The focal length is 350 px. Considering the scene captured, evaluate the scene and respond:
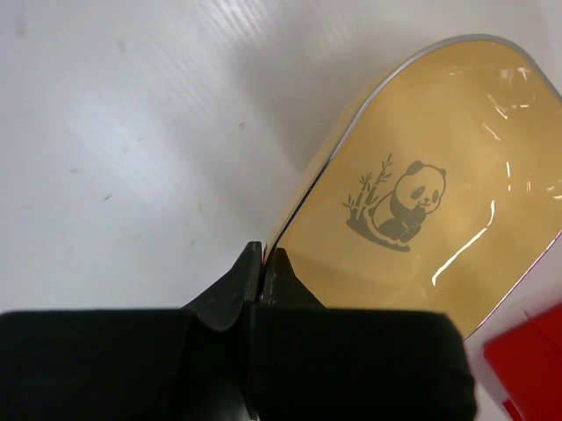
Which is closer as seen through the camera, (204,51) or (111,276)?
(204,51)

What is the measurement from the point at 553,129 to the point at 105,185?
0.243 meters

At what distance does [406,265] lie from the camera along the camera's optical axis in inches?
8.06

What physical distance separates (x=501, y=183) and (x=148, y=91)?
0.198 metres

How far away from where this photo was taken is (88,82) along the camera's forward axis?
0.183 metres

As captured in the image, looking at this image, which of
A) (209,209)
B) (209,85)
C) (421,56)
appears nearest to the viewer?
(421,56)

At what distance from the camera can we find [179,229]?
220 millimetres

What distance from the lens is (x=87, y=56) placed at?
0.584ft

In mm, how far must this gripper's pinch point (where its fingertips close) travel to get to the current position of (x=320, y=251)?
60

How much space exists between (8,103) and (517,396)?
352 millimetres

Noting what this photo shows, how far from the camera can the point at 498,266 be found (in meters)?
0.186

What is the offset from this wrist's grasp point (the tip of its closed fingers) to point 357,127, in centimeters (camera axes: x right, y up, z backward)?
(4.5, 6.1, -2.7)

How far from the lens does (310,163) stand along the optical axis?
203 millimetres

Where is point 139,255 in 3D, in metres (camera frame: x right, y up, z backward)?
(-0.094, -0.028, -0.227)

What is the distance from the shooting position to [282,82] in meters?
0.186

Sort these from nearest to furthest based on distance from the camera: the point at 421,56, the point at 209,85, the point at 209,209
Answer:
the point at 421,56
the point at 209,85
the point at 209,209

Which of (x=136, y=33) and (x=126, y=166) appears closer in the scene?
(x=136, y=33)

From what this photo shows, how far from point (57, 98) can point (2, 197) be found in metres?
0.075

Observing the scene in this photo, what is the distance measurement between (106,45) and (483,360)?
341 mm

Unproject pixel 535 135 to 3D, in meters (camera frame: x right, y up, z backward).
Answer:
(0.128, 0.039, -0.171)

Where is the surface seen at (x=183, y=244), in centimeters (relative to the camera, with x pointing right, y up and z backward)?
(-6.3, -2.0, -22.5)

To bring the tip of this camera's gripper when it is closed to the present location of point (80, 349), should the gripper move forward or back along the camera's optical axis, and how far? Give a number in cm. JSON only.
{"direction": "back", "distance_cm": 11.8}

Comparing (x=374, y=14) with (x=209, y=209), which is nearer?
(x=374, y=14)

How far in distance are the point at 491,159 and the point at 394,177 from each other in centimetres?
5.2

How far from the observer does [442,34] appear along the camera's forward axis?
0.179 m

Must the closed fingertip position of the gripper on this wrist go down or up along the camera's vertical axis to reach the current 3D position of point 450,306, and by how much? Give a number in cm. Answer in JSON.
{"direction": "down", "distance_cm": 3.6}

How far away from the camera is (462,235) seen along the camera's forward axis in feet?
0.646
